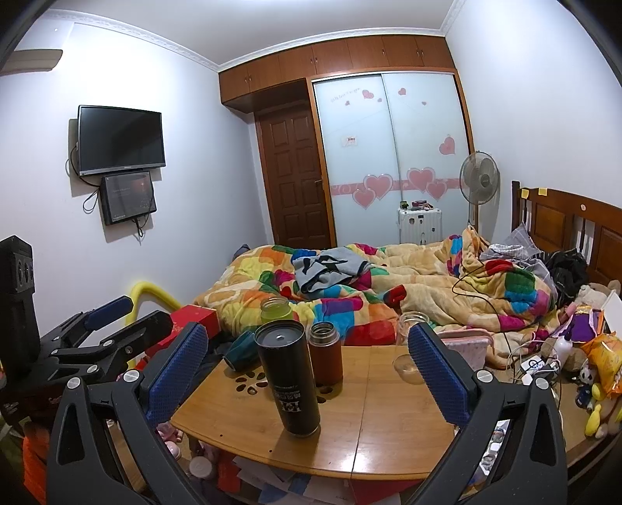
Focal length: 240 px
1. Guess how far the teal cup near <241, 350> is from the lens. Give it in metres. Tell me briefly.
Approximately 0.50 m.
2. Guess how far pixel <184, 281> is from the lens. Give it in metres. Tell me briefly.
Approximately 1.73 m.
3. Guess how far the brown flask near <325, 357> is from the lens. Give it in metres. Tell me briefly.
Approximately 0.41 m.
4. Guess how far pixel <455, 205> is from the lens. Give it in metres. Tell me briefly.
Approximately 2.01 m.
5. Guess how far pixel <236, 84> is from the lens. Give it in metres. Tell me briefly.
Approximately 2.10 m.
